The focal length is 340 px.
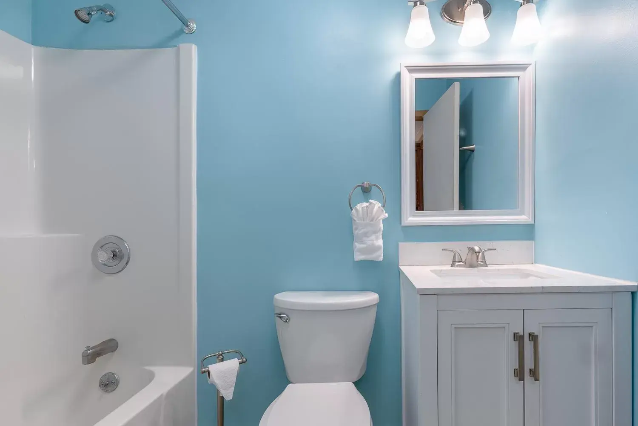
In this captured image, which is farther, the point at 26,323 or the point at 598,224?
the point at 26,323

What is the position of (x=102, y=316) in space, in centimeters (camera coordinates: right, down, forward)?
(-97, 46, 154)

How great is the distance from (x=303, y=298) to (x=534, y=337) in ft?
2.62

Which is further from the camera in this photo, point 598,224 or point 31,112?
point 31,112

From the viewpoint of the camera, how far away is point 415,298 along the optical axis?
3.92 ft

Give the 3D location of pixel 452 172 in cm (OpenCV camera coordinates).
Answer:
(60, -18, 153)

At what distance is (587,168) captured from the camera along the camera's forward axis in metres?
1.21

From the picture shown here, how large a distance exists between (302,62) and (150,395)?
1.47 metres

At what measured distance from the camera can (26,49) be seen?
1.52 meters

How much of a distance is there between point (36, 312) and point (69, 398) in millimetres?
394

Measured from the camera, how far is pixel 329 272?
1.54 metres

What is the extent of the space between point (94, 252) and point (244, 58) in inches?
43.6

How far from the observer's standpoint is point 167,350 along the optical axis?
152cm

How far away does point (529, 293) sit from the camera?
42.4 inches

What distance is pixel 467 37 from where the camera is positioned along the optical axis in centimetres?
141

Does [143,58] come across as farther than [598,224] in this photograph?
Yes

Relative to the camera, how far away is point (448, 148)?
154 cm

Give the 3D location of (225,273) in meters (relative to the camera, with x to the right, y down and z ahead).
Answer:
(-0.42, 0.27, 1.55)

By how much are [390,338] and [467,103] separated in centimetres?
111

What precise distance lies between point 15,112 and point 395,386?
2046 millimetres

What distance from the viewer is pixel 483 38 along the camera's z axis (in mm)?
1405
